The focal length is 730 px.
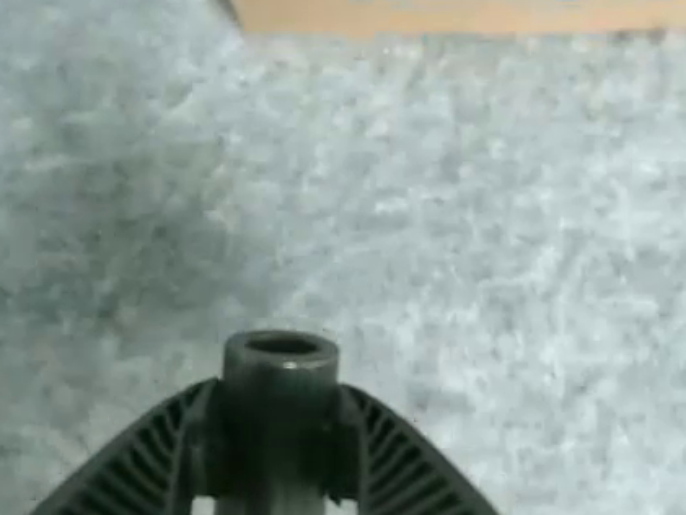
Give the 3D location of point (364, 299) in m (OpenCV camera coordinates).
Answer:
(0.006, 0.012, 0.203)

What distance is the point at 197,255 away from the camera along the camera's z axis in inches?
8.26

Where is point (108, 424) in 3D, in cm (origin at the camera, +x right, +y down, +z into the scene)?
(-6.6, 4.7, 20.3)

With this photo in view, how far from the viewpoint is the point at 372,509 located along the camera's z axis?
0.099 m

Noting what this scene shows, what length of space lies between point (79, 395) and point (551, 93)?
0.158 meters

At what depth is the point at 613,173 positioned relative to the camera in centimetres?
20.5

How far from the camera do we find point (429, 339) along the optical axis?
20.0cm

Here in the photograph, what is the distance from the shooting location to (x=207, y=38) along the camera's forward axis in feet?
0.731

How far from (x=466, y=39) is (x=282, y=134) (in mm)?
60

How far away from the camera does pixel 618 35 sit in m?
0.212

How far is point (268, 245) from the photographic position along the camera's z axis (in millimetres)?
209

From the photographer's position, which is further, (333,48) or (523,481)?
(333,48)

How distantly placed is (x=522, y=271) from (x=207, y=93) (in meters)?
0.105

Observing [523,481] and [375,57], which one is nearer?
[523,481]

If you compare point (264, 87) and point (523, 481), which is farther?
point (264, 87)

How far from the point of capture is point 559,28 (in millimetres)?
207

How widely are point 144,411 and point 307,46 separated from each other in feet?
0.381

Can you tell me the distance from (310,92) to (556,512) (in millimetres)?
133

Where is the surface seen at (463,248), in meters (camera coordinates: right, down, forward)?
(0.033, -0.002, 0.204)

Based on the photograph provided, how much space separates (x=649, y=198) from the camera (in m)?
0.203

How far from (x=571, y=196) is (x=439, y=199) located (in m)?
0.036
